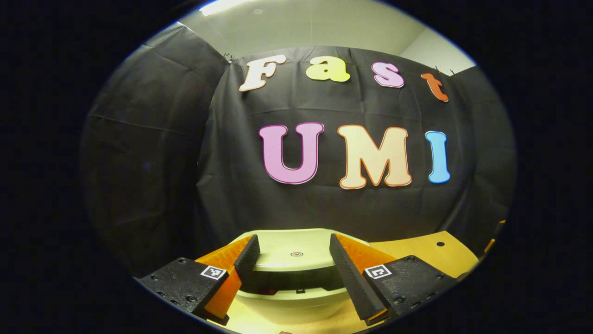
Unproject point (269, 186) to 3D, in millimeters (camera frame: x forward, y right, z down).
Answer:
(694, -126, 92)

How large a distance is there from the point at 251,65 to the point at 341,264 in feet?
3.51

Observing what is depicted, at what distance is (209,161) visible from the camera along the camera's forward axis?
0.72m

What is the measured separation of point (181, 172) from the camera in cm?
54.6

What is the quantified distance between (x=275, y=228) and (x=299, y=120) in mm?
608

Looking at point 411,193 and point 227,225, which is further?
point 227,225

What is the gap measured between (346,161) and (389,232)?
464 mm

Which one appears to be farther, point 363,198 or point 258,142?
point 258,142

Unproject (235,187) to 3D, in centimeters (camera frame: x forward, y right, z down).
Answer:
(73.9, -32.4, 10.6)

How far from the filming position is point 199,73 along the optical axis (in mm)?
497

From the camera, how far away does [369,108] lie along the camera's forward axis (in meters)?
0.57

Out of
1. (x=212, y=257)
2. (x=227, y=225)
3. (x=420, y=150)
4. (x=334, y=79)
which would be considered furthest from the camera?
(x=227, y=225)

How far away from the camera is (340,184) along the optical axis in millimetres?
599

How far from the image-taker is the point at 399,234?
0.55m

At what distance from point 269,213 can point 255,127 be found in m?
0.49

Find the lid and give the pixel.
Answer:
(297, 253)

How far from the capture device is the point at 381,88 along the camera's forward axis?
21.52 inches

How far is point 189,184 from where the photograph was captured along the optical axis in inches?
23.82
